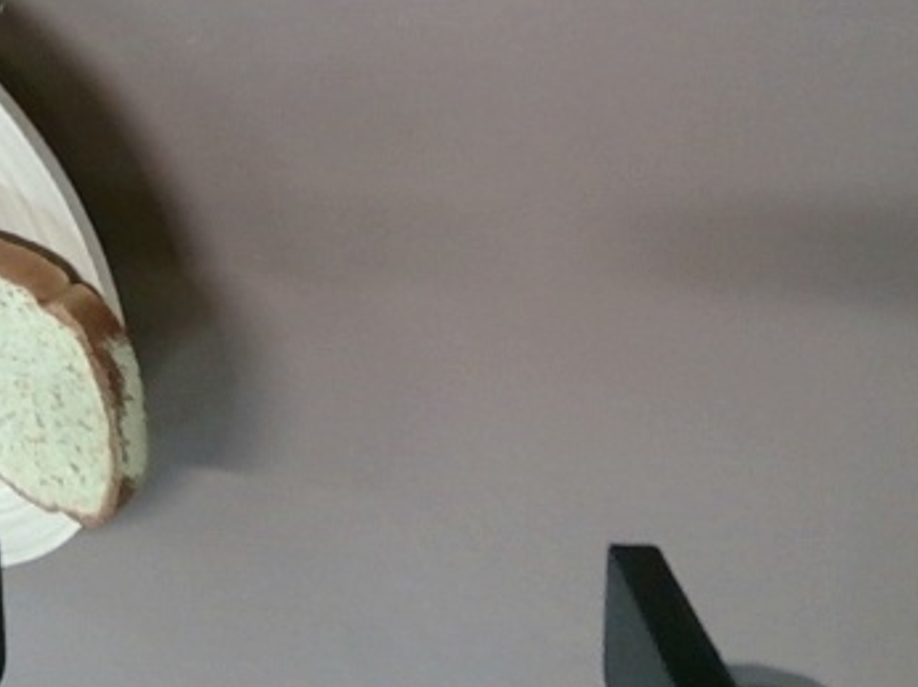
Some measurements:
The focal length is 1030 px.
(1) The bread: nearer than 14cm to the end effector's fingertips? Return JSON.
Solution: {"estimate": false}
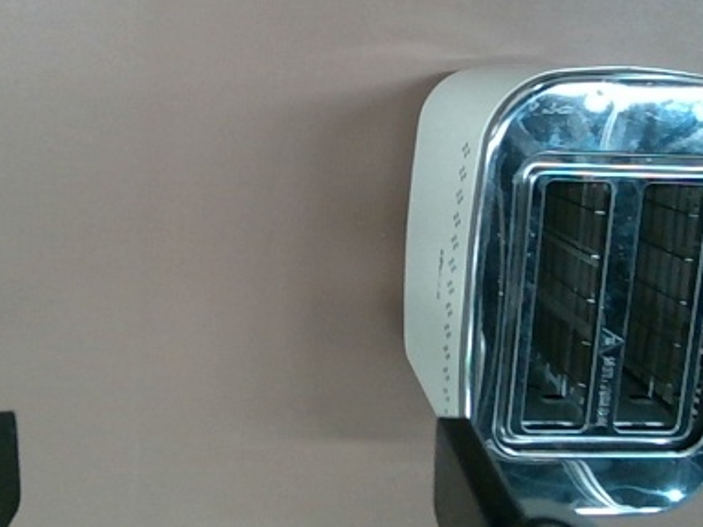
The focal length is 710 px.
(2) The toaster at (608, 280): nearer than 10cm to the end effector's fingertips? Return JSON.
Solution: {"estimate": false}
